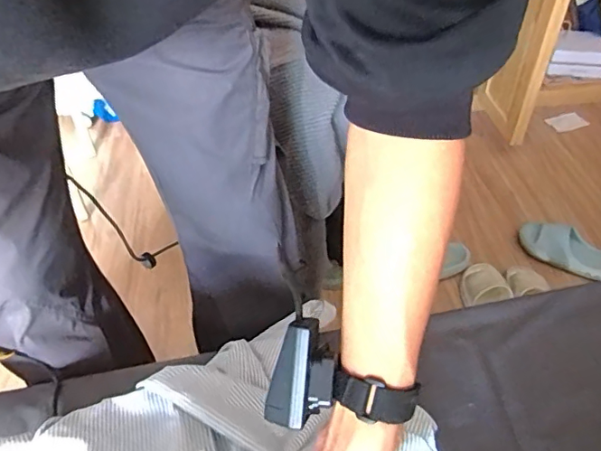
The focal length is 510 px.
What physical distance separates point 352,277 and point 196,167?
0.330 m

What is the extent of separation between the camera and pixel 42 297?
0.629 metres

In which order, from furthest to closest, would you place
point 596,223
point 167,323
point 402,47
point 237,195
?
point 596,223 → point 167,323 → point 237,195 → point 402,47

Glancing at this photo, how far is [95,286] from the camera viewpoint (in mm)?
755

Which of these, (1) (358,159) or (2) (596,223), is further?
(2) (596,223)

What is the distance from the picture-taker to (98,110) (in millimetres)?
1789

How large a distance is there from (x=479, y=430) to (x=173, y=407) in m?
0.344

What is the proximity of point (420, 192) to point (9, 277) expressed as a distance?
481 millimetres

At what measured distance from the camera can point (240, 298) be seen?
0.753 metres

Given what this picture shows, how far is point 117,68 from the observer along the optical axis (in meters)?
0.567

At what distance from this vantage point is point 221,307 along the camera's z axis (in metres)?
0.771

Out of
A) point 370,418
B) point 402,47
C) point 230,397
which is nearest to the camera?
point 402,47

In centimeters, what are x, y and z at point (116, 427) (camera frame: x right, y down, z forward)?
(-17.8, 19.8, 52.9)

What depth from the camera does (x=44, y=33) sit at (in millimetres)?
248

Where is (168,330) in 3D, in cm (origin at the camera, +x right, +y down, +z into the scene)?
(-29.6, 23.9, 121.8)

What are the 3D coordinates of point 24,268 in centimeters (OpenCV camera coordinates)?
(-29.6, 4.7, 59.8)

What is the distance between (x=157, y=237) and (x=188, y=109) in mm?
897

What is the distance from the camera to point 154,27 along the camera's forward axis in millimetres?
304

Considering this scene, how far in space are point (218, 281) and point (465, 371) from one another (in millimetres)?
368

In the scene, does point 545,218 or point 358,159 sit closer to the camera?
point 358,159

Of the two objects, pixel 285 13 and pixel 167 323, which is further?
pixel 167 323

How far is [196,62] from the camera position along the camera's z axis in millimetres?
565

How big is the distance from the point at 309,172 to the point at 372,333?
0.583m
